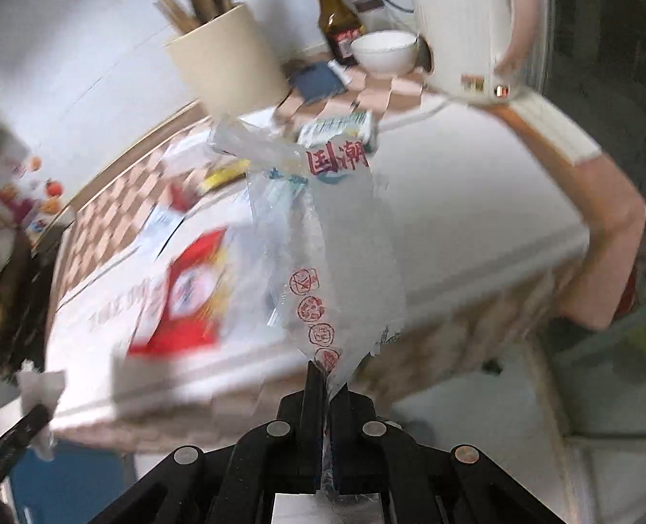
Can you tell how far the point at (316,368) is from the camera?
10.1 cm.
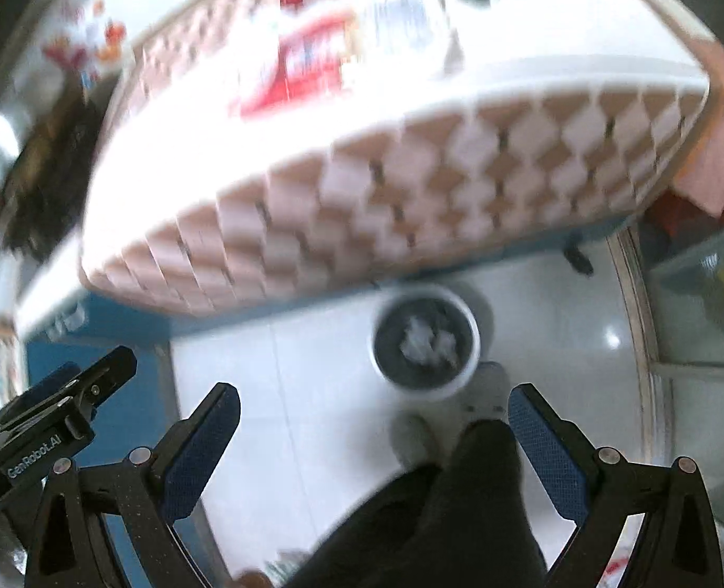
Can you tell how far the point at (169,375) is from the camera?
118.3 cm.
